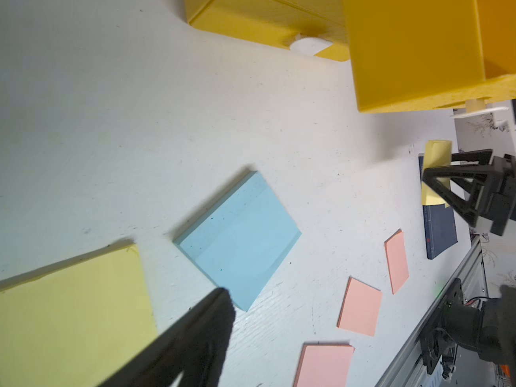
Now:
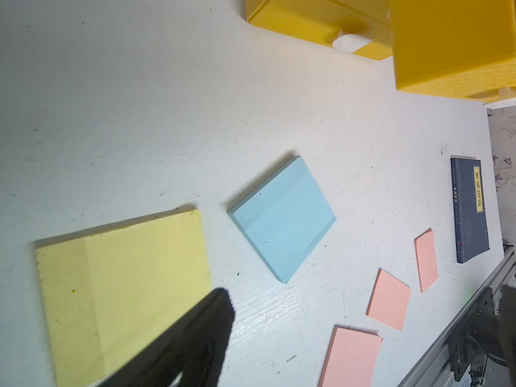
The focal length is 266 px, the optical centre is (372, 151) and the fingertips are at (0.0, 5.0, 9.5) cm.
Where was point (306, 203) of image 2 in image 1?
[267, 221]
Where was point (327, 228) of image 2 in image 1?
[291, 244]
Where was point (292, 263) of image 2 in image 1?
[253, 287]
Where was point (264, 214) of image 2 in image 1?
[218, 240]
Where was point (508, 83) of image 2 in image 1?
[474, 96]
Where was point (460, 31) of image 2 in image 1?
[420, 53]
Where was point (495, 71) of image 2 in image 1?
[461, 93]
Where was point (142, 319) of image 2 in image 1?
[69, 378]
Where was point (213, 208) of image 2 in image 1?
[156, 239]
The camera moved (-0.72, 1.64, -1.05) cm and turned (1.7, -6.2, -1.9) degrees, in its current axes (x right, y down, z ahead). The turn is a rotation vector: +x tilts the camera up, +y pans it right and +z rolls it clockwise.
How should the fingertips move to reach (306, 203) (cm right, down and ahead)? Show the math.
Same point in image 1: (267, 221)
Lens distortion: small, but non-square pixels can throw off triangulation
Depth by eye ≈ 25.7 cm
Right of the camera ≈ -6.3 cm
Down from the camera ≈ 4.8 cm
From the fingertips = (right, down, depth) − fingertips = (-6.3, 4.8, 25.7) − (0.0, 5.0, 9.5) = (-6.3, -0.2, 16.2) cm
Is that point where the fingertips would close? no
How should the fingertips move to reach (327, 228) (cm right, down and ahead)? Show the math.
Same point in image 1: (291, 244)
Lens distortion: small
Corrected for the turn = (291, 244) rotated by (-1.7, 6.2, 1.9) degrees = (318, 248)
Disparity in y = 248 − 228 = 20 px
Pixels from centre = 248 − 151 = 97 px
Depth = (focal length × move down − pixels from centre × move ahead) ÷ disparity = (266 × 1.64 − 97 × (-1.05)) ÷ 20 = (436.24 − (-101.85)) ÷ 20 = 538.09 ÷ 20 = 26.9 cm
Right of the camera ≈ -4.5 cm
Down from the camera ≈ 7.4 cm
From the fingertips = (right, down, depth) − fingertips = (-4.5, 7.4, 26.9) − (0.0, 5.0, 9.5) = (-4.5, 2.4, 17.4) cm
Is that point where the fingertips would close? no
